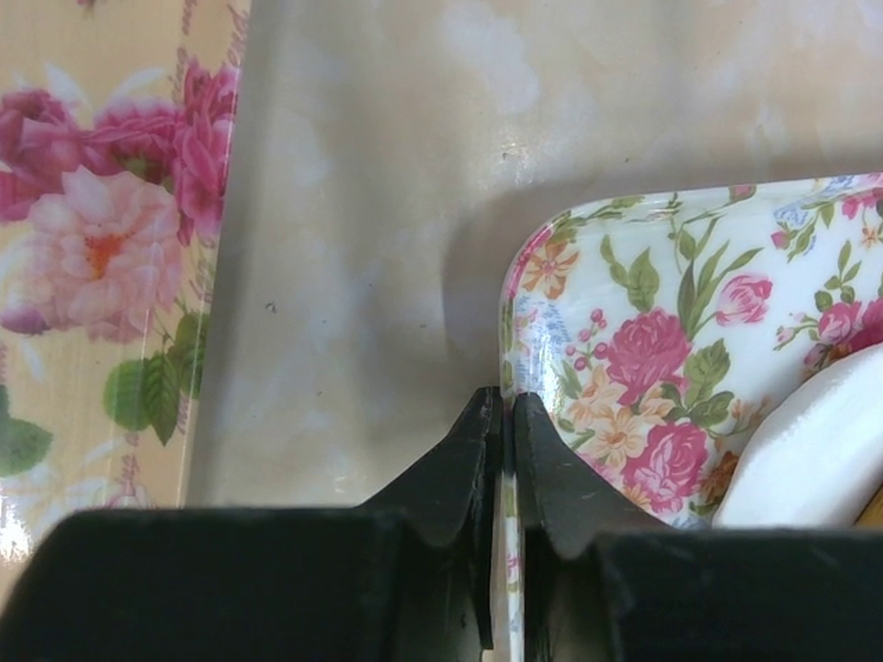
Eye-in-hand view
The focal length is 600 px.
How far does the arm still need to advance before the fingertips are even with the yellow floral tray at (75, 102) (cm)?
That'd be 1.4cm.
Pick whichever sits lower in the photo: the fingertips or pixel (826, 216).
In the photo, the fingertips appear lower than pixel (826, 216).
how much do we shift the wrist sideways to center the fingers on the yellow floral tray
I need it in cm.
Around 7.4cm left.
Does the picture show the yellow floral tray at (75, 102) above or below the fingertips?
In the picture, the yellow floral tray at (75, 102) is above the fingertips.
